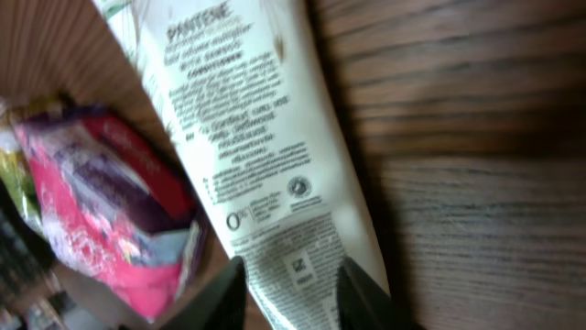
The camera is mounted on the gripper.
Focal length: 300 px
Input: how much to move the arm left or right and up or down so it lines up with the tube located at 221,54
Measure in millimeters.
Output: left: 21 / up: 64
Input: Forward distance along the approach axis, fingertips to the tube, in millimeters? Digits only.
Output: 26
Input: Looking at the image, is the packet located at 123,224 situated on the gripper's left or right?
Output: left
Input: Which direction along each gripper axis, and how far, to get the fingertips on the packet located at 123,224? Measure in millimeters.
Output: left: 91 / down: 25 / forward: 60
